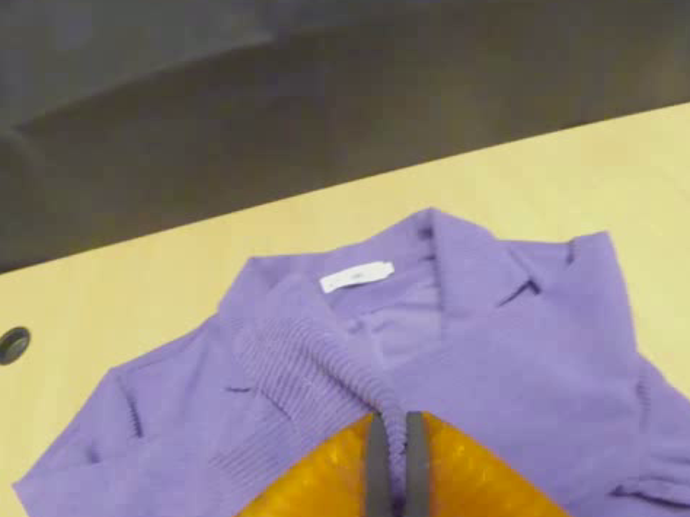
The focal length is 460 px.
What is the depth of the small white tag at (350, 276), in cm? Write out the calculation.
Actual size ≈ 5.9 cm
Edges: (319, 285), (393, 266)
Size in the image = √((393 − 319)² + (285 − 266)²) = 76 px
Distance from the camera = focal length × actual size / size in the image = 460 × 5.9 / 76 = 35.7 cm
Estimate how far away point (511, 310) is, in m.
0.287
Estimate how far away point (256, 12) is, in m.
0.385
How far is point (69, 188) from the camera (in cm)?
44.8
